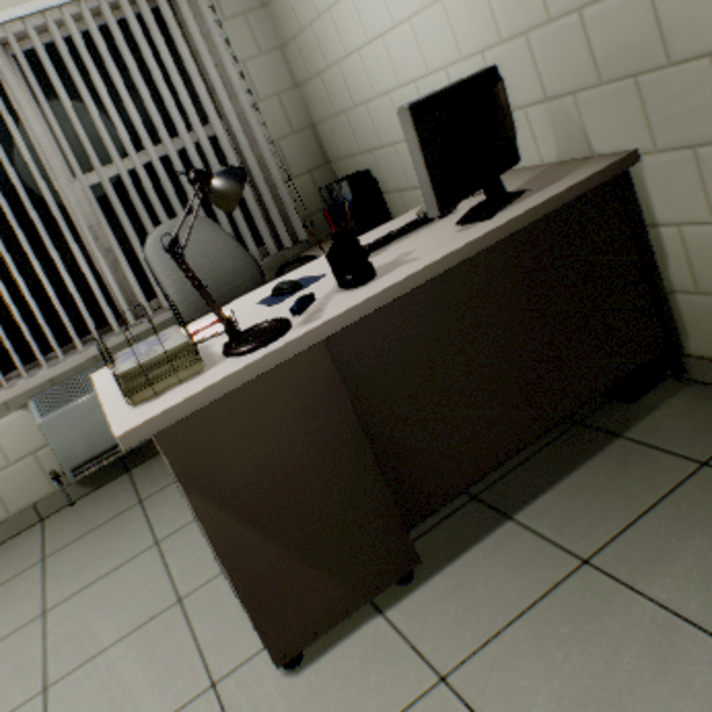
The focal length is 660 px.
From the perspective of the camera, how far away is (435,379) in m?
2.03

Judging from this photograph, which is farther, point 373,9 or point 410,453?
point 373,9

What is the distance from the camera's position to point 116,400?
1827 mm

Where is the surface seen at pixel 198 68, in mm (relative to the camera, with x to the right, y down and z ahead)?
(-945, -1722, 3728)

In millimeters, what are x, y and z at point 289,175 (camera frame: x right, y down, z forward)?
(-405, -1082, 3807)

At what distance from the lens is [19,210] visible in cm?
346

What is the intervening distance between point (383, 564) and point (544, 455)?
0.75m

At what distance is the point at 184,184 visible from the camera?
11.7 feet

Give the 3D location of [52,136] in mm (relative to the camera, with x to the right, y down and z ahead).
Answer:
(-1685, -1219, 3448)

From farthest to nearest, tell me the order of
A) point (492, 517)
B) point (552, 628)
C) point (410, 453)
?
point (492, 517)
point (410, 453)
point (552, 628)

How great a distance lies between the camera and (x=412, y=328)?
1.97m

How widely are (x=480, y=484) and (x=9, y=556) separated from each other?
96.5 inches

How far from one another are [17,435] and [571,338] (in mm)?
2857

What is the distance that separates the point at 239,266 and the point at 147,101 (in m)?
1.11

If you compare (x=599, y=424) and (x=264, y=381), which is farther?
(x=599, y=424)

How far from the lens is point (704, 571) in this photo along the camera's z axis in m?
1.73

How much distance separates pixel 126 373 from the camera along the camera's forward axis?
1.65 m

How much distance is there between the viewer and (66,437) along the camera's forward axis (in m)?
3.48

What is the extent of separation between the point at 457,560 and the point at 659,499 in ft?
2.00

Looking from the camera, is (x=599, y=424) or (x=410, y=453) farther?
(x=599, y=424)

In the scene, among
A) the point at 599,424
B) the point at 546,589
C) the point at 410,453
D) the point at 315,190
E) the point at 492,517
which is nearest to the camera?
the point at 546,589

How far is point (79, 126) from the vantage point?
323 cm

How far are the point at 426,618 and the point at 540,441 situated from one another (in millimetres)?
839
